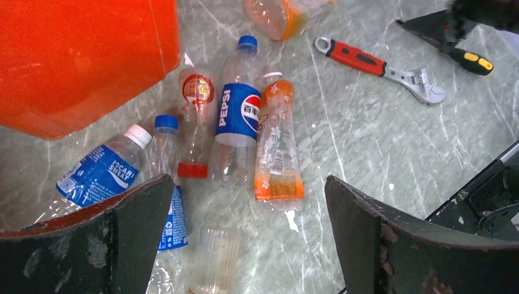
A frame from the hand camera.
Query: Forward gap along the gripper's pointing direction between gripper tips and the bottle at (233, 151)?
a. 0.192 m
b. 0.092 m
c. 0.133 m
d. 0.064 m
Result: c.
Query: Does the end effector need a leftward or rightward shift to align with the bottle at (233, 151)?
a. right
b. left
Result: b.
